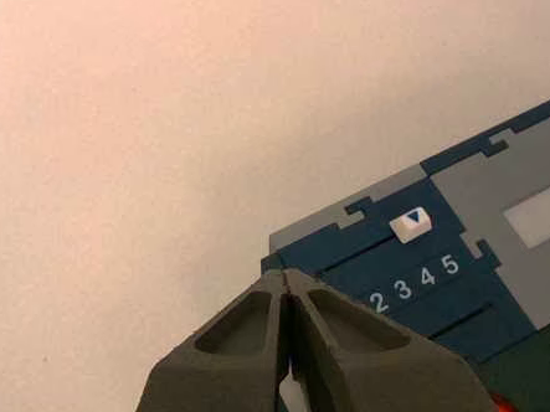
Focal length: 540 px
Q: How much distance lies between the surface at <200, 387> and the surface at <453, 212>, point to point?
a. 57 cm
b. 123 cm
c. 27 cm
A: c. 27 cm
Q: Ranking the surface at <176, 47> and the surface at <200, 387> by distance from the camera, which comes out farther?
a. the surface at <176, 47>
b. the surface at <200, 387>
A: a. the surface at <176, 47>
Q: What is the distance between the camera and the surface at <507, 338>?
a. 20 cm
b. 28 cm
A: b. 28 cm
Q: Tell me the distance from the viewpoint to the surface at <453, 212>.
a. 4 cm
b. 31 cm
c. 16 cm
d. 8 cm
A: b. 31 cm
Q: Which of the surface at <25, 308> and the surface at <281, 242> is the camera farther from?
a. the surface at <281, 242>
b. the surface at <25, 308>
A: b. the surface at <25, 308>
Q: If I'm looking through this camera, how far away is the surface at <477, 158>?
a. 18 cm
b. 32 cm
c. 10 cm
d. 6 cm
A: b. 32 cm
Q: Can you measure the surface at <176, 47> to the surface at <25, 308>?
a. 12 cm
b. 24 cm
c. 6 cm
d. 49 cm
A: b. 24 cm
